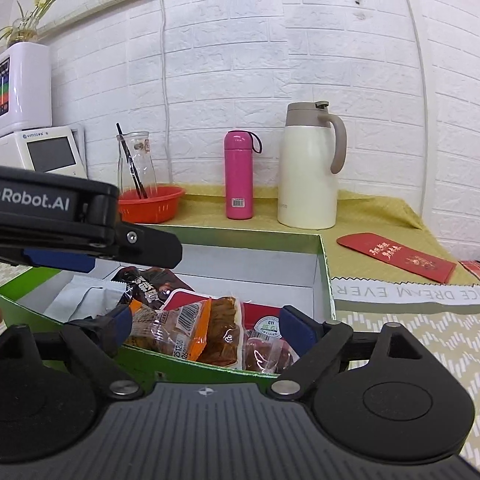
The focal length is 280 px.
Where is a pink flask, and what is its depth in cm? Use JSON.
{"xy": [239, 144], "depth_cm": 56.9}
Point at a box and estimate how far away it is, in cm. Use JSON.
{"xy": [276, 268], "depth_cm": 31.7}
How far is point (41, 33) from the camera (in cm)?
60.6
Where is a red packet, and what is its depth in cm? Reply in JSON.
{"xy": [432, 267], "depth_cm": 32.1}
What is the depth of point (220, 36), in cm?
55.0
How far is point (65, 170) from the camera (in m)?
0.701
